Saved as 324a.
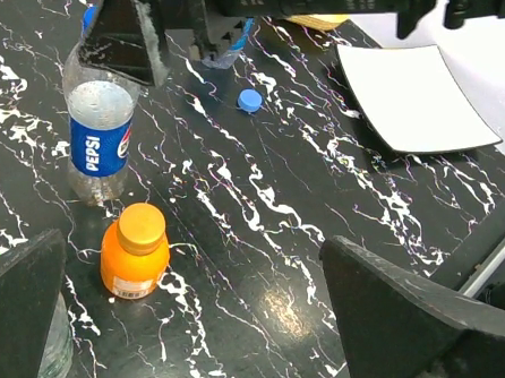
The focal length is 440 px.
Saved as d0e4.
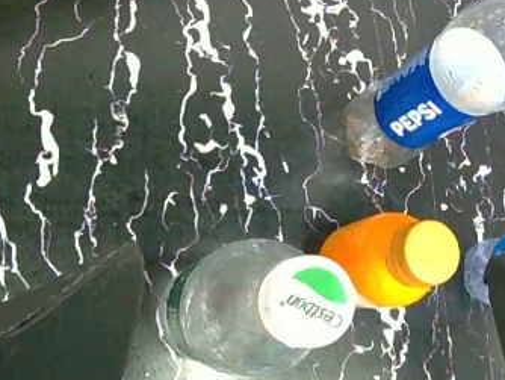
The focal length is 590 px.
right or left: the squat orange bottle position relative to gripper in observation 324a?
left
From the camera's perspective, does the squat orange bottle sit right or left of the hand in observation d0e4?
right
